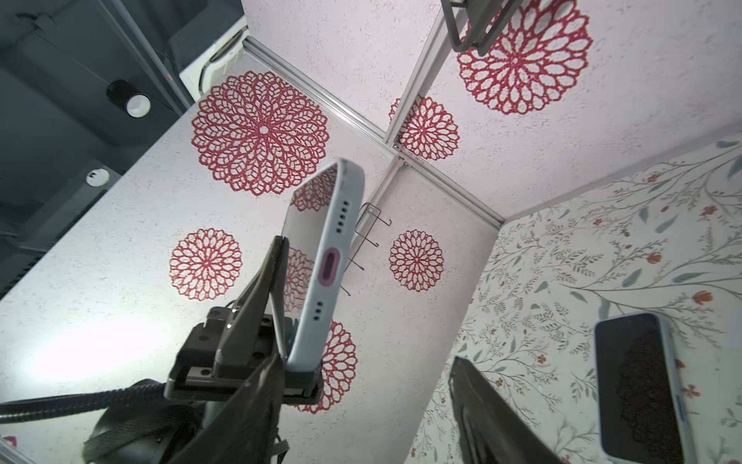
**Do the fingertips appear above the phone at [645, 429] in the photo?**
yes

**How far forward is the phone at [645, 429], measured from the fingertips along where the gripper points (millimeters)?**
79 millimeters

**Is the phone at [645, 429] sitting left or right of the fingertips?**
right

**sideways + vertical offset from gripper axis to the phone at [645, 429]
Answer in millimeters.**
right: 276 millimeters; down: 196 millimeters

